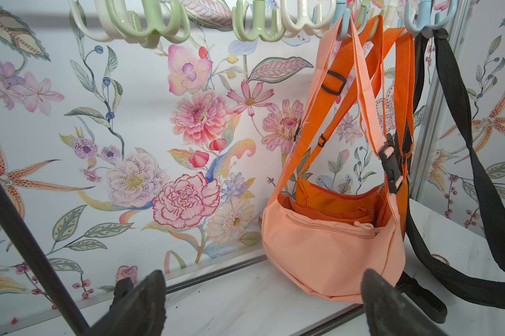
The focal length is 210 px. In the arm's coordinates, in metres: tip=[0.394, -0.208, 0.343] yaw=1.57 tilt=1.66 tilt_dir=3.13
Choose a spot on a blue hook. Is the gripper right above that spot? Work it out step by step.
Blue hook: at (343, 15)
Where the gripper would land: below the picture
Gap right in the picture ≈ 0.114 m
Gap up in the picture ≈ 0.266 m
Picture right, in the arm's axes = (cos(yaw), sin(yaw)) = (cos(1.57), sin(1.57)) = (0.001, 1.000)
Picture up, in the arm's axes = (-sin(yaw), cos(yaw)) = (-1.000, 0.001)
Move = gap right · picture right + gap up · picture up = 0.114 · (0.001, 1.000) + 0.266 · (-1.000, 0.001) = (-0.266, 0.114) m
Goal = tip + move = (0.394, -0.208) + (-0.266, 0.114) = (0.128, -0.094) m
Length of the move = √((-0.266)² + 0.114²) = 0.289 m
Lined up (within 0.02 m)? 0.289 ≥ 0.02, so no
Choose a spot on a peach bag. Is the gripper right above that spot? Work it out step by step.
Peach bag: at (330, 249)
Where the gripper would land: below the picture
Gap right in the picture ≈ 0.120 m
Gap up in the picture ≈ 0.244 m
Picture right, in the arm's axes = (cos(yaw), sin(yaw)) = (cos(1.57), sin(1.57)) = (0.001, 1.000)
Picture up, in the arm's axes = (-sin(yaw), cos(yaw)) = (-1.000, 0.001)
Move = gap right · picture right + gap up · picture up = 0.120 · (0.001, 1.000) + 0.244 · (-1.000, 0.001) = (-0.244, 0.120) m
Goal = tip + move = (0.394, -0.208) + (-0.244, 0.120) = (0.150, -0.088) m
Length of the move = √((-0.244)² + 0.120²) = 0.272 m
Lined up (within 0.02 m)? 0.272 ≥ 0.02, so no
